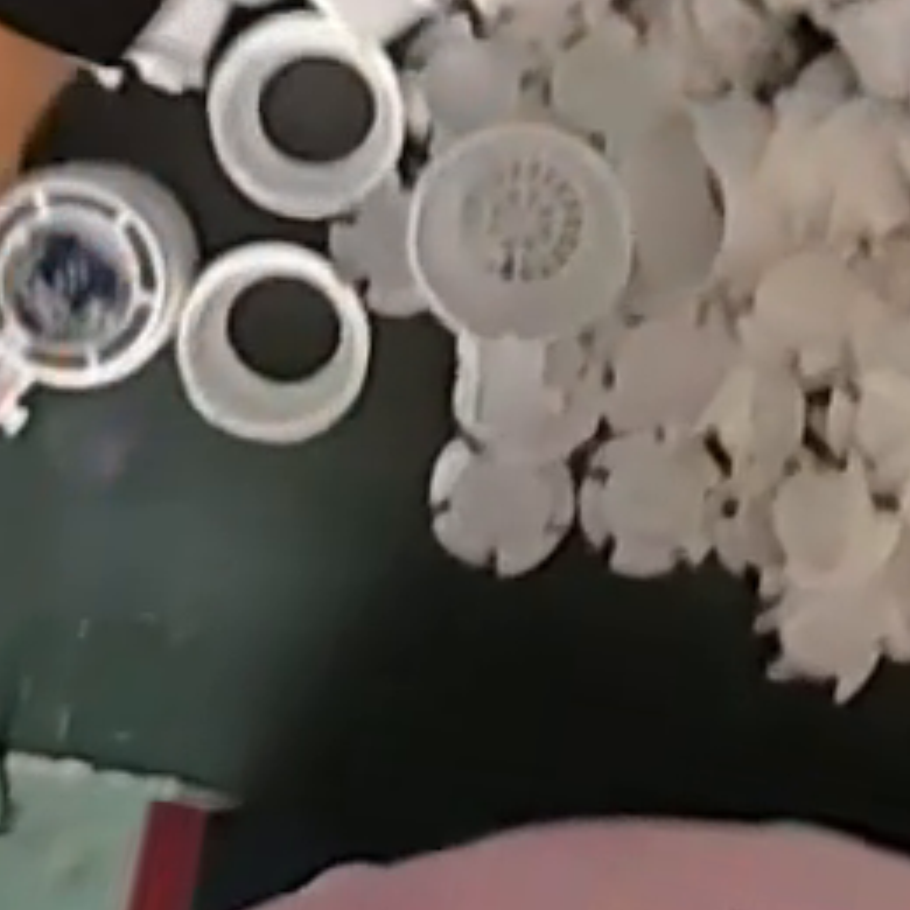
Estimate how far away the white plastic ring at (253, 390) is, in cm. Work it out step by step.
Endpoints: (272, 241), (272, 445)
Physical size: about 6.0 cm
Apparent size = 445 - 241 = 204 px
Focal length: about 1960 px
Depth = focal length * physical size / apparent size = 1960 * 6.0 / 204 = 57.6 cm
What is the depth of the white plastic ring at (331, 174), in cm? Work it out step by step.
Endpoints: (306, 11), (306, 222)
Physical size: about 6.1 cm
Apparent size = 222 - 11 = 211 px
Depth = focal length * physical size / apparent size = 1960 * 6.1 / 211 = 56.7 cm
